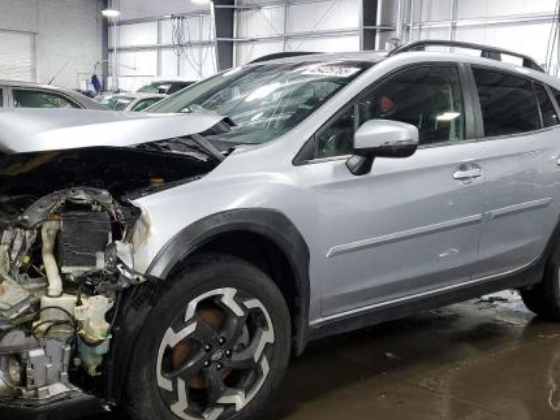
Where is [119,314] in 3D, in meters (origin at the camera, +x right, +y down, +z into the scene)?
(-0.55, 0.35, 2.34)

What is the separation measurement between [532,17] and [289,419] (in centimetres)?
1296

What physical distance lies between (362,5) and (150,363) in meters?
14.6

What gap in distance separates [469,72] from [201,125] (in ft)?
5.55

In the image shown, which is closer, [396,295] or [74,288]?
[74,288]

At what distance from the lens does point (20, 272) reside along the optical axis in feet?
7.36

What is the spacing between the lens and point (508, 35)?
47.8ft

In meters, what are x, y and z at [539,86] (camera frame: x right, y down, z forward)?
(1.49, -0.71, 4.15)

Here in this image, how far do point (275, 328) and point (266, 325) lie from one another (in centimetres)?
5

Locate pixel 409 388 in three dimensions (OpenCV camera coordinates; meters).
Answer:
(0.63, 0.87, 3.44)

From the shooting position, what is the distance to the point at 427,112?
3.46m

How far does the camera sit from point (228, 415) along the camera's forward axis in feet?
8.97

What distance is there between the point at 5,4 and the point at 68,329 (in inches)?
833

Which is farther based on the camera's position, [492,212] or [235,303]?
[492,212]

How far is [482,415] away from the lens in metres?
3.17

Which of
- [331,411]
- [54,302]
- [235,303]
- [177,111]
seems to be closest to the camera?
[54,302]

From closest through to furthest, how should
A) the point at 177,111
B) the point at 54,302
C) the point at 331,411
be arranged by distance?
the point at 54,302 < the point at 331,411 < the point at 177,111

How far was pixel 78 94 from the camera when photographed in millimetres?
7164

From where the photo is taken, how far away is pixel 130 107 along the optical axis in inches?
377

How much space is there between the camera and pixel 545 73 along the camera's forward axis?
14.1ft

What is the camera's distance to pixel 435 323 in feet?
14.7

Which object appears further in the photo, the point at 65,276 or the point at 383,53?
the point at 383,53

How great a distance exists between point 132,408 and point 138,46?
21.4 m
